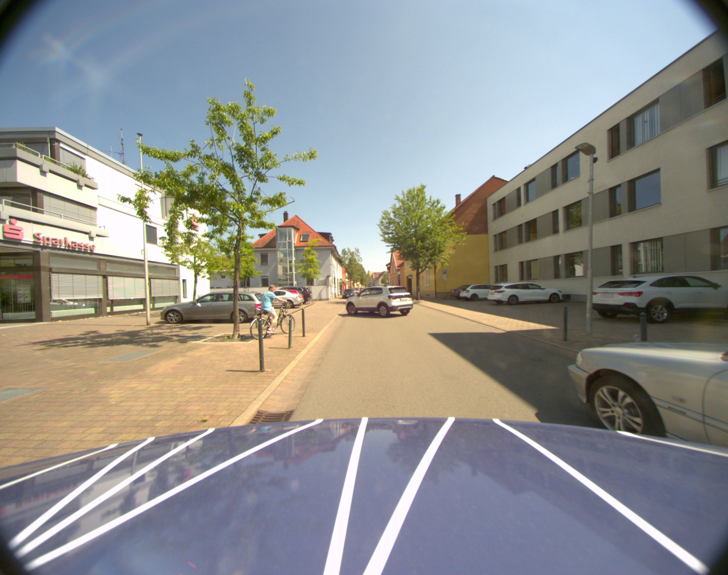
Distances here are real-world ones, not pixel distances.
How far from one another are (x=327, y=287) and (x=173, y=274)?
52.6 feet

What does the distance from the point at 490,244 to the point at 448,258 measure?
15.5 feet

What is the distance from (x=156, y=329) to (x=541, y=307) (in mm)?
19528

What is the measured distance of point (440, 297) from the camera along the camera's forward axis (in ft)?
92.6

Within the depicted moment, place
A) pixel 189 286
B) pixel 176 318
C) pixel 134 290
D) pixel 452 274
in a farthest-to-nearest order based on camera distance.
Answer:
pixel 452 274 → pixel 189 286 → pixel 134 290 → pixel 176 318

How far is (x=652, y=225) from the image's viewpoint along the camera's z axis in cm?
1233

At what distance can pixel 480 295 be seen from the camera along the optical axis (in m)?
21.7

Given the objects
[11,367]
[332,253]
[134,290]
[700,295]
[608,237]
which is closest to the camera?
[11,367]

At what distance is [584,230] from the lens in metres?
16.1

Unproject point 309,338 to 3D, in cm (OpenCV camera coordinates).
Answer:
(-186, 161, 852)

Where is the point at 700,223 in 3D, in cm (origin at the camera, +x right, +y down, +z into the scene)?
(1388, -274, 1058)

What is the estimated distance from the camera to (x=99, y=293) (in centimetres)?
1394

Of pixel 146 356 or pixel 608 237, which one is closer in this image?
pixel 146 356

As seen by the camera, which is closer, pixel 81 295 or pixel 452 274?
pixel 81 295

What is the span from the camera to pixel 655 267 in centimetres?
1271

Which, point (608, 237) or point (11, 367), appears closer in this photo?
point (11, 367)

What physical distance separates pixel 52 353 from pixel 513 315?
54.3ft

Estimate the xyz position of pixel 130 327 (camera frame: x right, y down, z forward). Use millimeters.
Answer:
(-10199, 1600, 11088)

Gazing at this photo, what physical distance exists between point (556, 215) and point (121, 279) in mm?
29133

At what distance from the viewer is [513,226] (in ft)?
76.9

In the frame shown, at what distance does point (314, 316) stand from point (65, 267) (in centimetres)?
1228

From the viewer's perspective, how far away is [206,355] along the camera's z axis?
6614 millimetres

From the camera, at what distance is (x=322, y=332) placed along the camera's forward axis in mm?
9704
